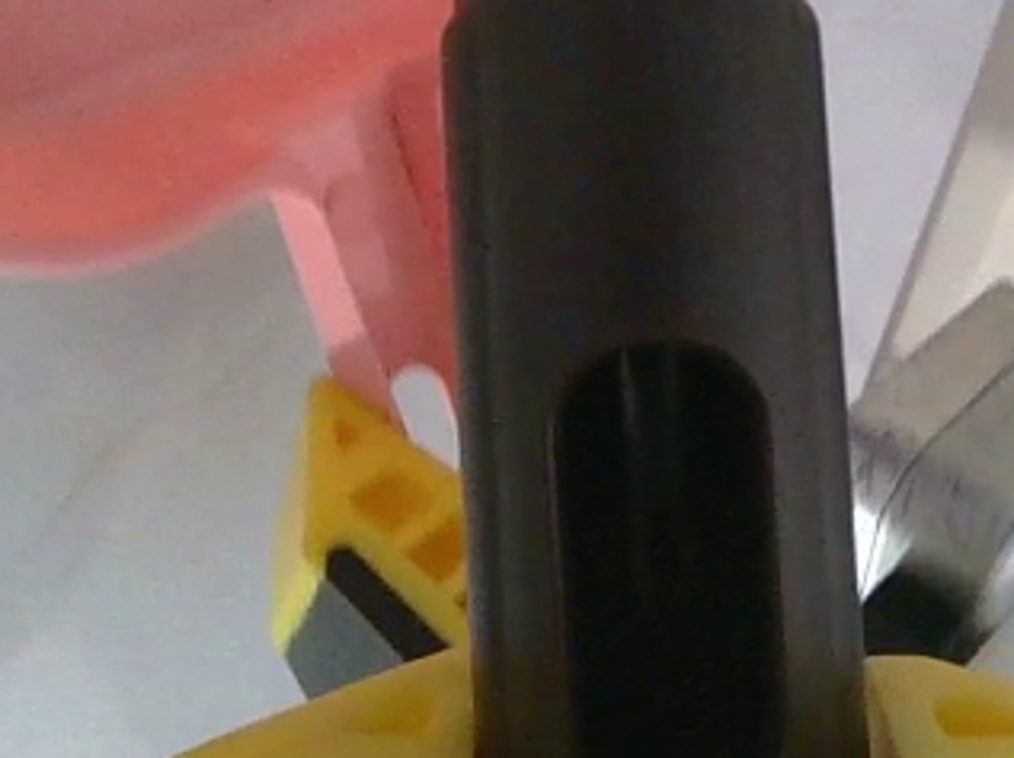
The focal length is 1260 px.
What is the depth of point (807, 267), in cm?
7.7
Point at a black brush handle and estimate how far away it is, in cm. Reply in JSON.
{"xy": [612, 123], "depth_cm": 7.4}
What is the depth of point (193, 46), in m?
0.193
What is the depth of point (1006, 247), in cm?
62.5
